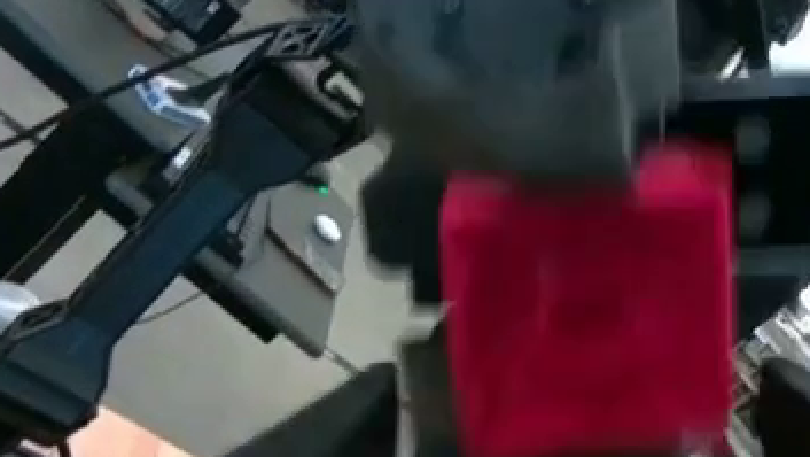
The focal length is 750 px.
Estimate the vertical offset, in the tool frame, from the end-effector axis to the red block at 586,274. Answer: Roughly 0.021 m up.
Give me the depth of the red block at 586,274. Answer: Around 0.096 m.
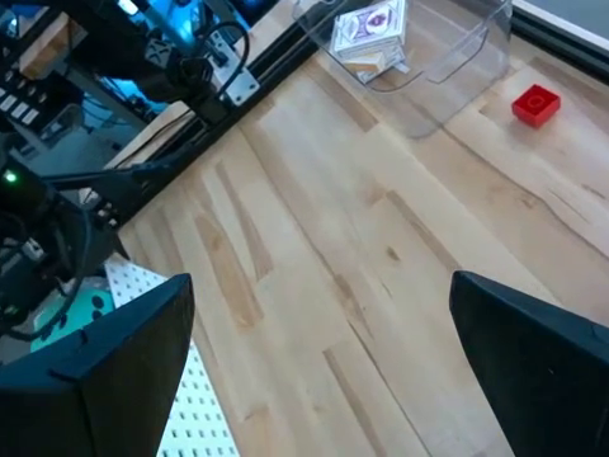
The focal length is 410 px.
Estimate the vertical offset, in the tool frame, from the end-effector axis to the small red block at 538,103. Answer: Roughly 0.028 m up.
Give me the depth of the small red block at 538,103. Answer: Around 0.423 m.
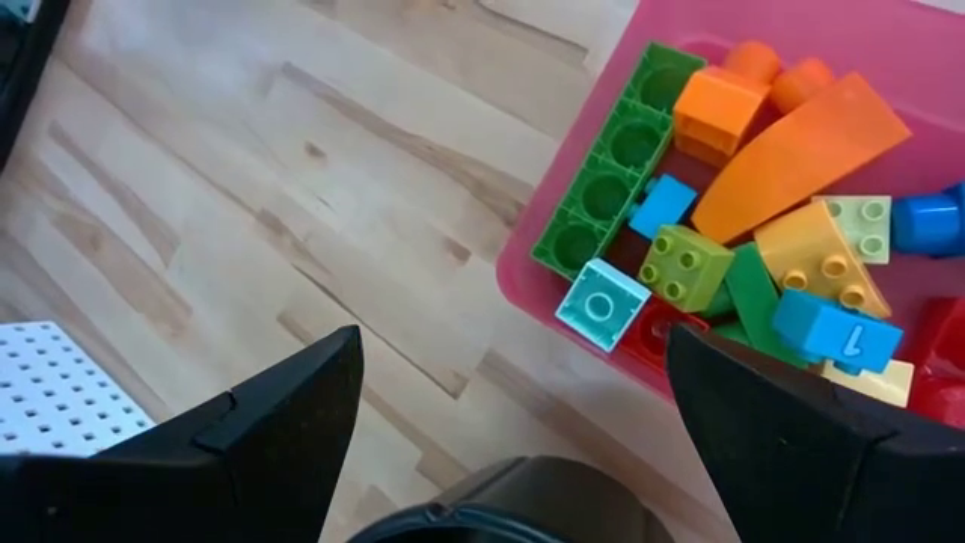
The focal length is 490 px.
Give me the depth of the light blue block at 605,299. Answer: Around 0.232 m.
